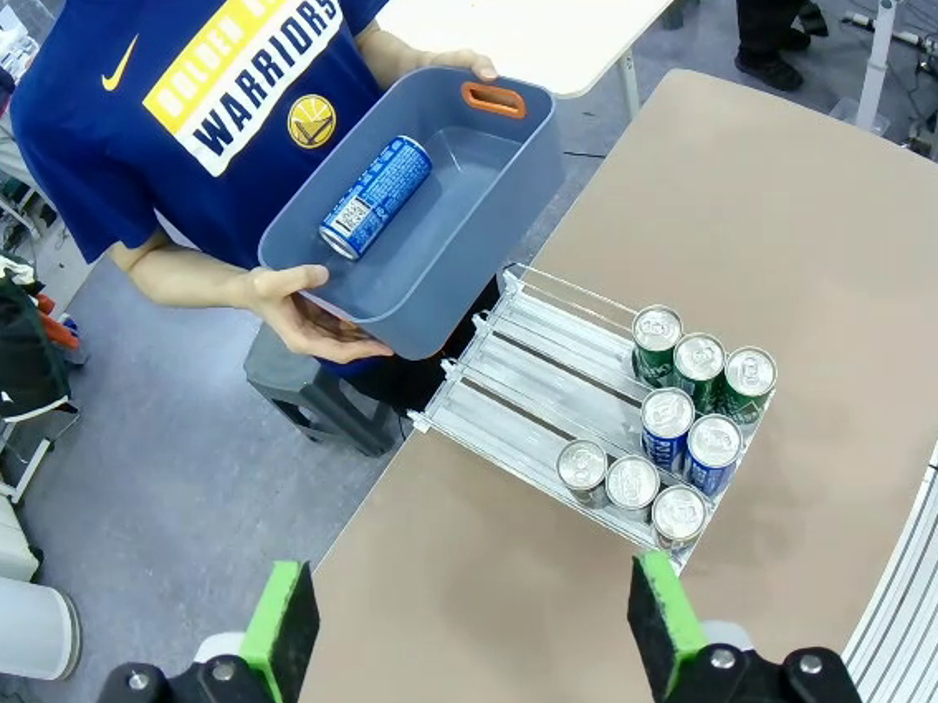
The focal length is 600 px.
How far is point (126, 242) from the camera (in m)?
0.59
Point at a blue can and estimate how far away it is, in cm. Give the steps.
Location: (396, 174)
Edge pixels: (358, 181), (396, 213)
Apparent size = √((396 - 358)² + (213 - 181)²) = 50 px
Actual size ≈ 5.1 cm
Distance = focal length · actual size / apparent size = 600 · 5.1 / 50 = 61.2 cm
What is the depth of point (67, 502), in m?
2.10
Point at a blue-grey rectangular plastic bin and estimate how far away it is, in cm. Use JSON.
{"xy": [488, 136], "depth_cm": 60.7}
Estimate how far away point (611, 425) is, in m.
0.70
